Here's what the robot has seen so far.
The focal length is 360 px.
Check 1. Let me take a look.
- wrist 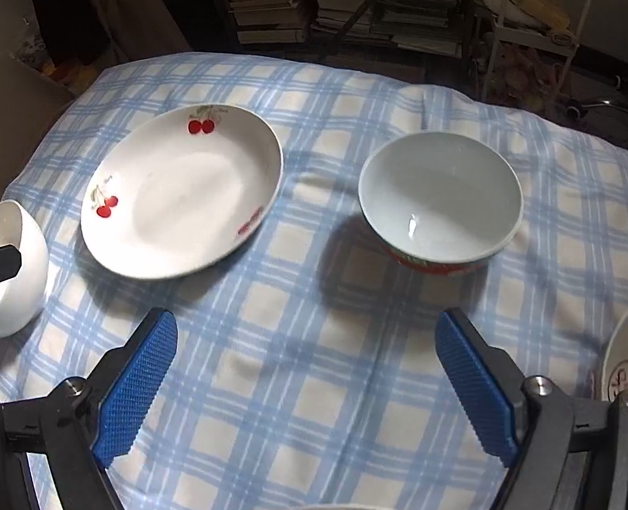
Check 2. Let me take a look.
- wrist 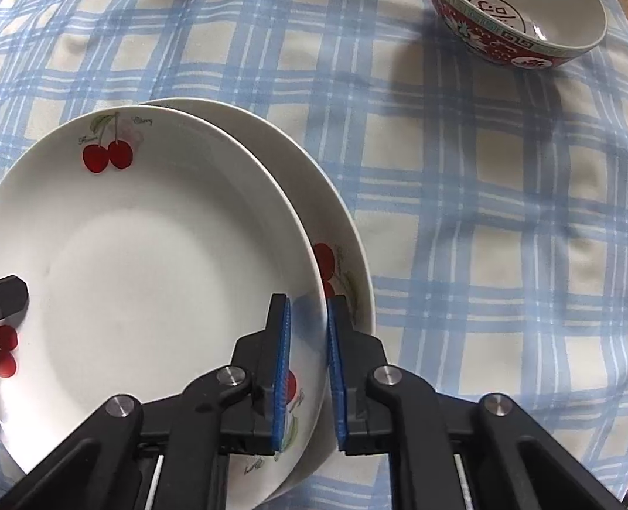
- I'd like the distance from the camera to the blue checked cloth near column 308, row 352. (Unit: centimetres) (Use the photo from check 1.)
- 23.4 cm
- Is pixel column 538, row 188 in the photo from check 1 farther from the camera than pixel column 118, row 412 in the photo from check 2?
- yes
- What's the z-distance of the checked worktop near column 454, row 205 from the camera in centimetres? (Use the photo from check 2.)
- 15.9 cm
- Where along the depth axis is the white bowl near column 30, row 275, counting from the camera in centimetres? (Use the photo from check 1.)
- 23.5 cm
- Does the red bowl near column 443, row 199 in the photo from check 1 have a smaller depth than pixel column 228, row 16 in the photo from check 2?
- no
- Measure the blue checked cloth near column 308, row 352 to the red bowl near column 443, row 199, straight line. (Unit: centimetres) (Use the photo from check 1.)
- 14.9 cm
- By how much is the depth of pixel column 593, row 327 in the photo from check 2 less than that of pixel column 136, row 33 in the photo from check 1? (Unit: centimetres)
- 66.1 cm
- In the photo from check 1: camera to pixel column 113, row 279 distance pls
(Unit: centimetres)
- 27.1 cm
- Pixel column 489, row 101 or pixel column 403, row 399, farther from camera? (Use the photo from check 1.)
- pixel column 489, row 101
